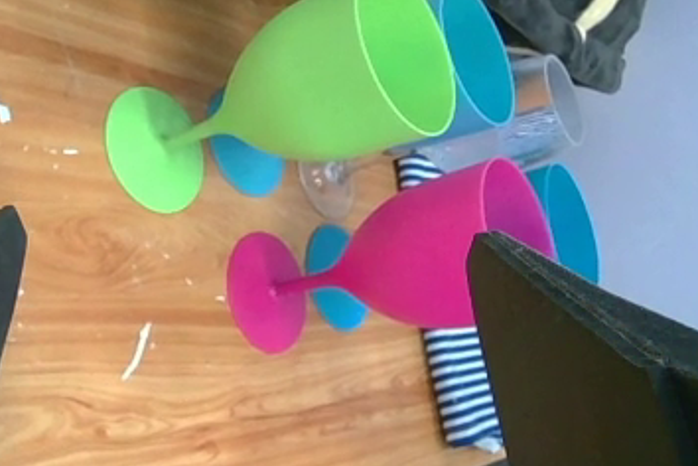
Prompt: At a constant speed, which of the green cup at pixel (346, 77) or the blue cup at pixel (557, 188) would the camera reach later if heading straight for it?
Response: The blue cup.

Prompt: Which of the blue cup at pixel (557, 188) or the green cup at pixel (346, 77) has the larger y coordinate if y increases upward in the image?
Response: The green cup.

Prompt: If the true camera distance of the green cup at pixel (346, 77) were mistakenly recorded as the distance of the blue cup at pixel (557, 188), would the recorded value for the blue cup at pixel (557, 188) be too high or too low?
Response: Too low.

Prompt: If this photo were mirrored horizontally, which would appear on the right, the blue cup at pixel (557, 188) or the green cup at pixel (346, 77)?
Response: The green cup.

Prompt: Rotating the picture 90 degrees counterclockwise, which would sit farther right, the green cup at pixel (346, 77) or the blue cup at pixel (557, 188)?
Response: The blue cup.

